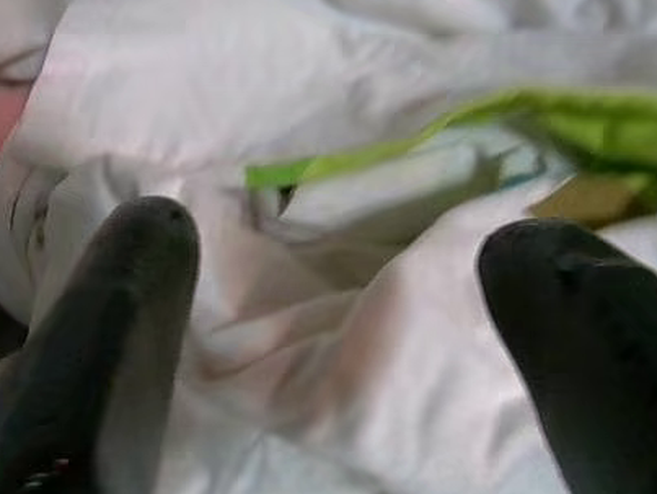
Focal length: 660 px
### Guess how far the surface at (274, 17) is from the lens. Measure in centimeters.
21.5 cm

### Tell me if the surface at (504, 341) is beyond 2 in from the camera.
Yes

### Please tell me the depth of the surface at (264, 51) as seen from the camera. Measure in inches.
8.6 in

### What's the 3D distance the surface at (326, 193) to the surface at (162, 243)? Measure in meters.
0.126 m

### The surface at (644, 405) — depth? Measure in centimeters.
6.8 cm

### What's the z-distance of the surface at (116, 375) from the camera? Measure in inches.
2.5 in

